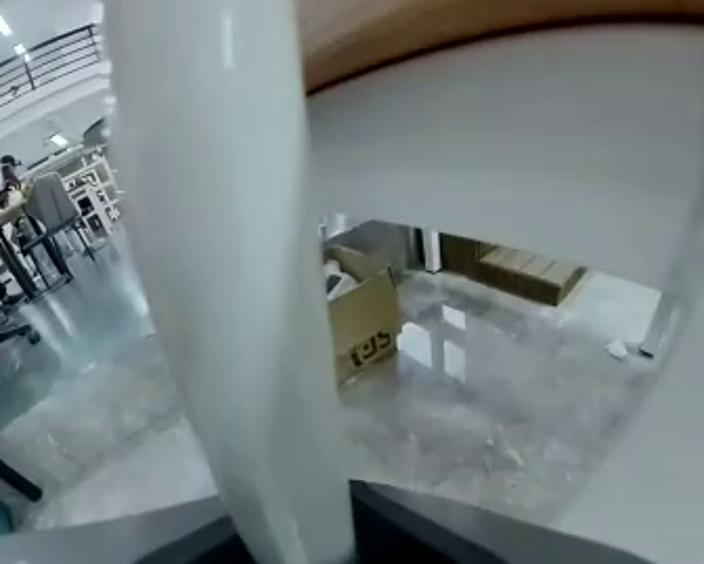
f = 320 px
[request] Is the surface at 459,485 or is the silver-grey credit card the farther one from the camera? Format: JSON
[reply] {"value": null}
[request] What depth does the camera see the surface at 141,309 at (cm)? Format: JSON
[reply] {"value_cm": 114}
